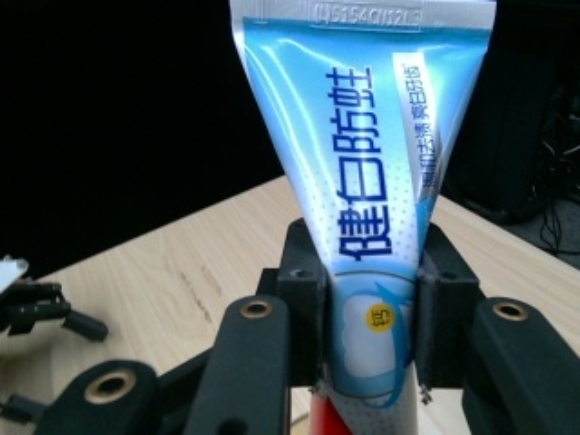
1. Please report the distance between the lens and the tube at pixel <374, 209>. Answer in cm. Tell me briefly.
That's 8.3 cm.
2. Please report the distance between the lens and the spot at <290, 196>. Answer in cm. Tell me briefly.
That's 57.5 cm.
3. Please report the distance between the lens and the spot at <372, 238>. Answer in cm. Tell me briefly.
That's 8.2 cm.
4. Please report the distance between the lens and the spot at <542, 116>. Answer in cm. Tell me briefly.
That's 123.8 cm.
5. Please report the distance between the lens and the spot at <118, 321>. Answer in cm. Tell me briefly.
That's 43.3 cm.
6. Please report the distance between the lens and the spot at <165, 356>. Answer in cm. Tell me briefly.
That's 38.7 cm.
